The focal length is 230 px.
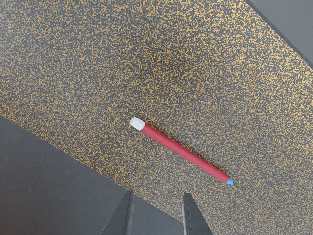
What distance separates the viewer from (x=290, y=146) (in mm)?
232

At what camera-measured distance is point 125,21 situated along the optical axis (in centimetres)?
18.6

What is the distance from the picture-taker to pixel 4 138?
245 millimetres

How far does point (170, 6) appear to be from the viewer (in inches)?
7.07

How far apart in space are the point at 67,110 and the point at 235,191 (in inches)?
7.88

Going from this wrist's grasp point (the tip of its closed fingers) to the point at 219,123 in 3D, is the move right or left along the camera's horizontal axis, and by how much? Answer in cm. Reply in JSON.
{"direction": "right", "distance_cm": 5.9}

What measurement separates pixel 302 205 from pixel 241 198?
0.07m

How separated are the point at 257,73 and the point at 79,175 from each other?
212 mm

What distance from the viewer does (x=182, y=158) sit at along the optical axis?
0.24 m

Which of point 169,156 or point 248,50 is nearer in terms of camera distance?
point 248,50

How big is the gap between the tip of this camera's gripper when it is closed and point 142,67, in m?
0.12

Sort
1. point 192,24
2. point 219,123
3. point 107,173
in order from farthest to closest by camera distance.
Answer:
1. point 107,173
2. point 219,123
3. point 192,24

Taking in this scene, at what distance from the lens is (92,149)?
24.4cm

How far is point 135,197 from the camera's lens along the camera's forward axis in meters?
0.28

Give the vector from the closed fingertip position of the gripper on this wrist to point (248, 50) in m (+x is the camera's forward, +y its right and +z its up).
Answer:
(0.066, 0.075, 0.100)

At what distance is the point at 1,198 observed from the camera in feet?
0.94

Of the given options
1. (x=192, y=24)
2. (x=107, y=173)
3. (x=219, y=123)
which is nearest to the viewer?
(x=192, y=24)

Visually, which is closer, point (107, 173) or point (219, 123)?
point (219, 123)

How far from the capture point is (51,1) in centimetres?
18.1

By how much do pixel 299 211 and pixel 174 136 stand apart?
0.18 metres

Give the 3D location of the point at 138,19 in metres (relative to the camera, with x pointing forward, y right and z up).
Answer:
(0.185, -0.014, 0.077)

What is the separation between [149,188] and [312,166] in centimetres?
17.3

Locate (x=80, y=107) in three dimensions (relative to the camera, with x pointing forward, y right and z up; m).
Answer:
(0.222, -0.073, 0.010)

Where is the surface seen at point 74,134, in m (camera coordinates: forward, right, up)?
(0.236, -0.084, -0.017)

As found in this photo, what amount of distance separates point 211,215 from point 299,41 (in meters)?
0.21
